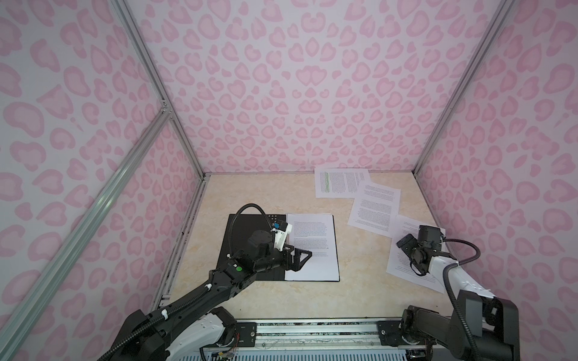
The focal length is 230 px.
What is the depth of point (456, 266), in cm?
55.8
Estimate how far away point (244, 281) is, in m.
0.578
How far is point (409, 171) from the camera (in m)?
1.268
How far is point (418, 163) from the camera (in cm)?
121.8
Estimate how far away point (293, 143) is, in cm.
113.0
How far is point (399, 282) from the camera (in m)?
0.868
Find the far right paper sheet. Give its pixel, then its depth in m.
(373, 201), 1.110 m
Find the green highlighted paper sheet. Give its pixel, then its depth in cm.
(329, 183), 119.0 cm
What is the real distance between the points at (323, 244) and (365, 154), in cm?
53.8
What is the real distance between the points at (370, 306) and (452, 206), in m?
0.587
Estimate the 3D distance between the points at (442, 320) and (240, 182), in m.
1.002
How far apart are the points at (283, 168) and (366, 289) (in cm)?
71.9
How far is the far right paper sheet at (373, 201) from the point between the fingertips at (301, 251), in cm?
51.5
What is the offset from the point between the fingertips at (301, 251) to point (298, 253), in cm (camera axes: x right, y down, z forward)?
-1.2, -1.9, -9.9
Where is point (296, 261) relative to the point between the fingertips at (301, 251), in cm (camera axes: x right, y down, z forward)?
-1.7, 0.4, -10.3
